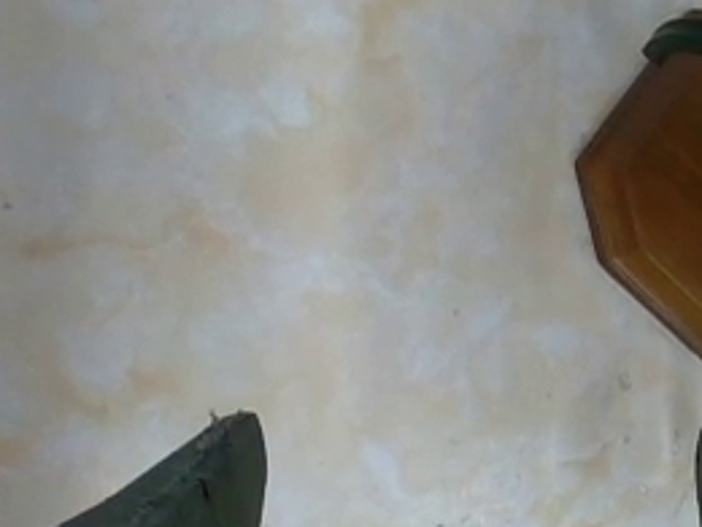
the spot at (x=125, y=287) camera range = 38.6 cm.
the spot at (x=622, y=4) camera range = 44.3 cm.
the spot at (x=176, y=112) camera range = 39.2 cm.
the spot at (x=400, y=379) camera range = 41.2 cm.
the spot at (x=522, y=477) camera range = 42.5 cm.
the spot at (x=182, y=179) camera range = 39.2 cm.
